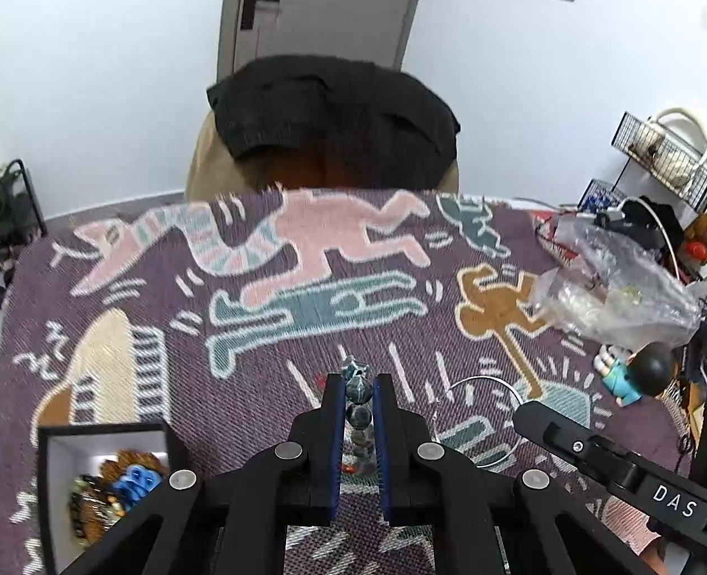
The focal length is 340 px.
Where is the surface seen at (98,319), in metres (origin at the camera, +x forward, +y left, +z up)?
(0.270, 0.252, -0.030)

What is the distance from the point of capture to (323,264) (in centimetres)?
38.2

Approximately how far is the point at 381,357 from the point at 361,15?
1.594 metres

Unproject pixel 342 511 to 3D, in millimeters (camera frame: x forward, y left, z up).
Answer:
(206, 8, -158)

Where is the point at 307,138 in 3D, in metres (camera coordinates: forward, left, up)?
(0.541, 0.078, 0.252)

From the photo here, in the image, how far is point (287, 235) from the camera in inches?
15.57

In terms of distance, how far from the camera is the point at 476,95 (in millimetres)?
1090

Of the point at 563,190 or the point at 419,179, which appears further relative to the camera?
the point at 563,190

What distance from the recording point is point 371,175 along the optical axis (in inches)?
23.17

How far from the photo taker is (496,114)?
103.2 centimetres

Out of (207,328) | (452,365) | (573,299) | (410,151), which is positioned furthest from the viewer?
(410,151)

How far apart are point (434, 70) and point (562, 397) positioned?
4.721 ft

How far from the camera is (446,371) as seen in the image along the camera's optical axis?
0.309 meters

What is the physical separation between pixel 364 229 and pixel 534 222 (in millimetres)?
328

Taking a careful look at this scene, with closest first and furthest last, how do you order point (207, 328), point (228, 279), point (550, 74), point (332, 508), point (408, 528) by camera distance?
point (332, 508), point (408, 528), point (207, 328), point (228, 279), point (550, 74)

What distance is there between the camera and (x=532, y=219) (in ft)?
1.778

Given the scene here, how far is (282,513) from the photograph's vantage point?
0.064m

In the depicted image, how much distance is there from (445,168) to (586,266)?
1.071ft

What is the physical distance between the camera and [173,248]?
351mm

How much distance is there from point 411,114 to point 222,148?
0.340 m

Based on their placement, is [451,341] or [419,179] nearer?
[451,341]

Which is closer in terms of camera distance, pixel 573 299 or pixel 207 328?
pixel 207 328

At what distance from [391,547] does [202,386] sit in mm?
193
